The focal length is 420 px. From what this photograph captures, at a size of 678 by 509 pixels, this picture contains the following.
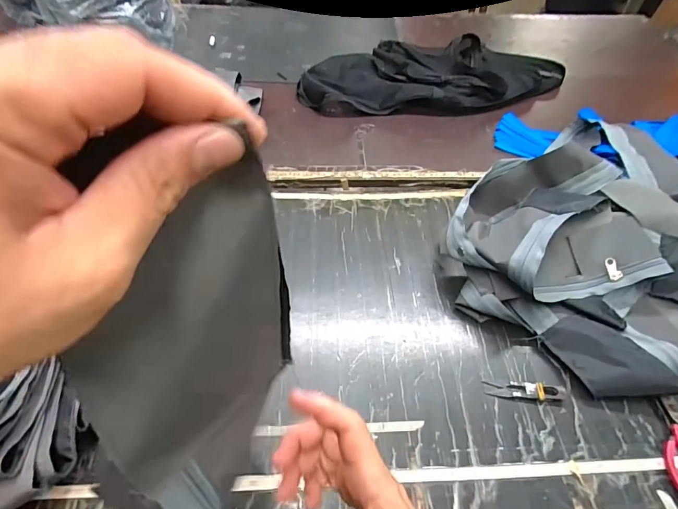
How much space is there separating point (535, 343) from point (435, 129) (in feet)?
1.855

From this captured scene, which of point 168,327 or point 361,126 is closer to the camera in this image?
point 168,327

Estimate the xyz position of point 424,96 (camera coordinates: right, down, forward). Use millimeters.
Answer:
(203, -374, 989)

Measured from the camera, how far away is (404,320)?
2.069 ft

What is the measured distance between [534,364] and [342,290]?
298 mm

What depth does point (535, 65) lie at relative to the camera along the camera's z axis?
3.801ft

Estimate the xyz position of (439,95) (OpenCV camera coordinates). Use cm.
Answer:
(23.7, -37.4, 98.1)

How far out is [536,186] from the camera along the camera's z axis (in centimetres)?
71.4

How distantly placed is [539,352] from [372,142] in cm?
55.2

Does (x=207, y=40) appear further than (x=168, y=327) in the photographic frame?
Yes

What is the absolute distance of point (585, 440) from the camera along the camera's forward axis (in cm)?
51.5

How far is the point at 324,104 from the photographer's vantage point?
39.05 inches

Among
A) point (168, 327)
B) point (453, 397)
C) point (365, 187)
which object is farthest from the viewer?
point (365, 187)

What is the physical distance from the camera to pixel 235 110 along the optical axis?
0.142 meters

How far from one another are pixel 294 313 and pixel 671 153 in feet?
2.572

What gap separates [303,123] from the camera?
0.965 metres

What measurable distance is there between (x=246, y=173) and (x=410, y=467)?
1.475 feet

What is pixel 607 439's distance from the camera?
51.5 cm

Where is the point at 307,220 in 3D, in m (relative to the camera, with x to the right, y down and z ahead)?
(-0.058, -0.063, 0.775)

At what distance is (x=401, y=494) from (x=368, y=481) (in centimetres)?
2.7

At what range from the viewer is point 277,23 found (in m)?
1.356

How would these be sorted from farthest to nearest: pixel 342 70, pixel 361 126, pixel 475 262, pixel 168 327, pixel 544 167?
pixel 342 70 → pixel 361 126 → pixel 544 167 → pixel 475 262 → pixel 168 327

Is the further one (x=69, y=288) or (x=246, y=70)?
(x=246, y=70)
